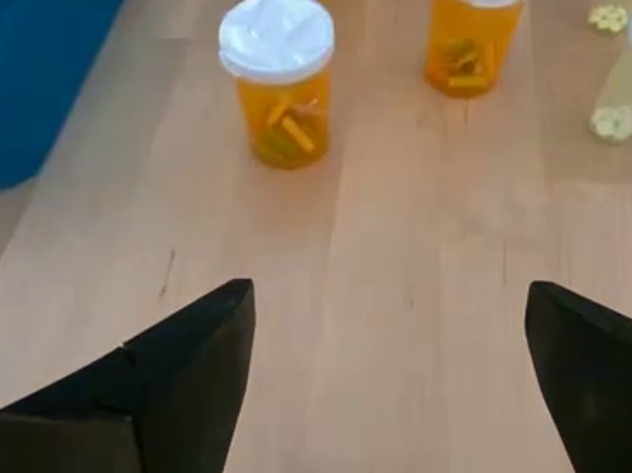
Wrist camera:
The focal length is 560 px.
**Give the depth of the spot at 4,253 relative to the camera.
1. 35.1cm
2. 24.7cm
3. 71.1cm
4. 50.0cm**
2

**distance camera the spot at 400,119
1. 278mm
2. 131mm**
1

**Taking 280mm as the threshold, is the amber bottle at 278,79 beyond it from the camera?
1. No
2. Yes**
1

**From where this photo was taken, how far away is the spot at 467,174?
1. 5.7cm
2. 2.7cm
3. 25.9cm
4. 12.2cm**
3

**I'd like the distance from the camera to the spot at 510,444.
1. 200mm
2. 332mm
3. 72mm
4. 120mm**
1

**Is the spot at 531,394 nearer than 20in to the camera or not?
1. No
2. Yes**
2

